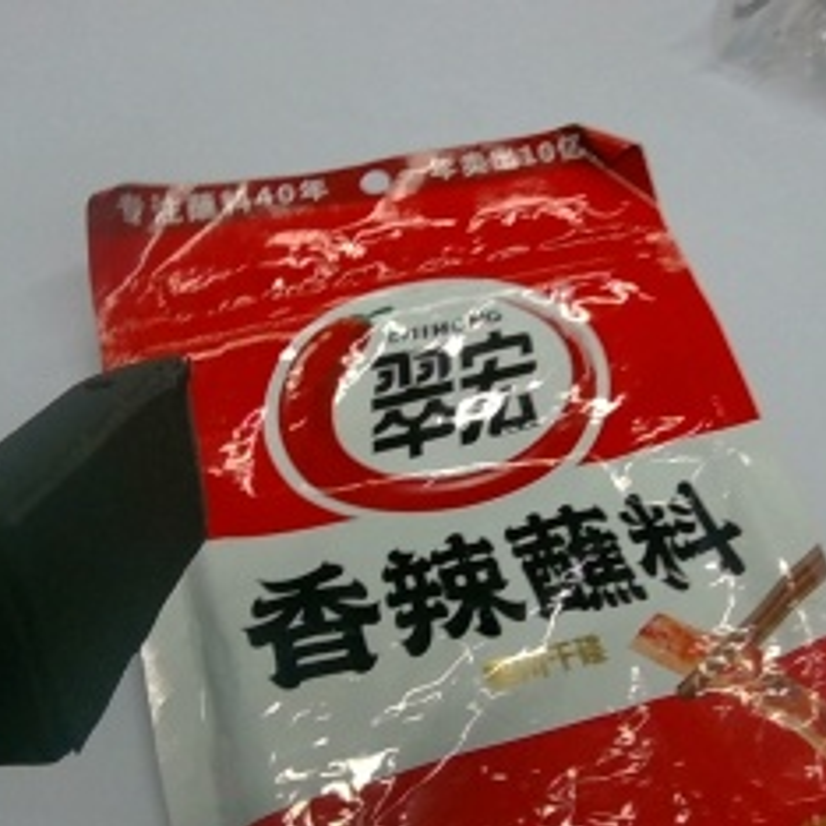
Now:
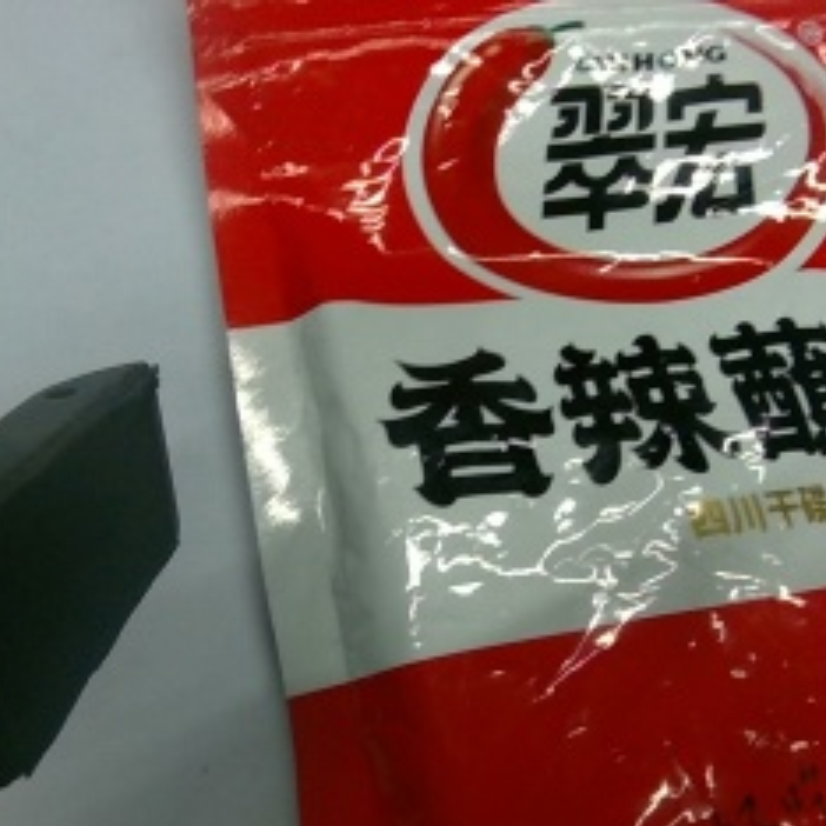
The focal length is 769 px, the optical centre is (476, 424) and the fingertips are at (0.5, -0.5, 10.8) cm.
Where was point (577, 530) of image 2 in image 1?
[396, 694]
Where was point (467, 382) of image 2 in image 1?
[313, 590]
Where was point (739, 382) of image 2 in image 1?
[527, 562]
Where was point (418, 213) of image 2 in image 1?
[277, 462]
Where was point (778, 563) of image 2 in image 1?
[559, 700]
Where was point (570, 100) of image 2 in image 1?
[385, 364]
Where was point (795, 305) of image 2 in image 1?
[574, 493]
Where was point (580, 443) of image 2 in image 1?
[401, 625]
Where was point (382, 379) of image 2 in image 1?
[247, 596]
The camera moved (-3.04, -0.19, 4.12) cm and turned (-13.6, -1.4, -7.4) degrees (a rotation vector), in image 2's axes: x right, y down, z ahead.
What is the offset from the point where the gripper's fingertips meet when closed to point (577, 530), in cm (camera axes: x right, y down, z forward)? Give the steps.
In image 1: (396, 694)
Lens distortion: small
Without the rotation = (396, 694) rotated by (13.6, 1.4, 7.4) degrees = (398, 491)
Disparity in x = 398 − 577 = -179 px
Pixels from centre = 398 − 476 = -78 px
Depth = (focal length × move right − pixels from centre × move ahead) / disparity = (769 × (-3.04) − (-78) × 4.12) / (-179) = (-2337.76 − (-321.36)) / (-179) = -2016.4 / (-179) = 11.3 cm
Right of the camera = (x − centre x) × depth / focal length = (577 − 476) × 11.3 / 769 = 1.5 cm
Down from the camera = (y − centre y) × depth / focal length = (530 − 424) × 11.3 / 769 = 1.6 cm
From the fingertips = (right, down, depth) − fingertips = (1.5, 1.6, 11.3) − (0.5, -0.5, 10.8) = (1.0, 2.1, 0.5) cm
If I closed now, would that point be between the fingertips? no
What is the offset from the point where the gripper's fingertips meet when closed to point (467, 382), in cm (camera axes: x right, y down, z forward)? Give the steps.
In image 1: (313, 590)
Lens distortion: small
Without the rotation = (313, 590) rotated by (13.6, 1.4, 7.4) degrees = (328, 385)
Disparity in x = 328 − 467 = -139 px
Pixels from centre = 328 − 476 = -148 px
Depth = (focal length × move right − pixels from centre × move ahead) / disparity = (769 × (-3.04) − (-148) × 4.12) / (-139) = (-2337.76 − (-609.76)) / (-139) = -1728 / (-139) = 12.4 cm
Right of the camera = (x − centre x) × depth / focal length = (467 − 476) × 12.4 / 769 = -0.1 cm
Down from the camera = (y − centre y) × depth / focal length = (382 − 424) × 12.4 / 769 = -0.7 cm
From the fingertips = (right, down, depth) − fingertips = (-0.1, -0.7, 12.4) − (0.5, -0.5, 10.8) = (-0.6, -0.2, 1.6) cm
If I closed now, would that point be between the fingertips? no
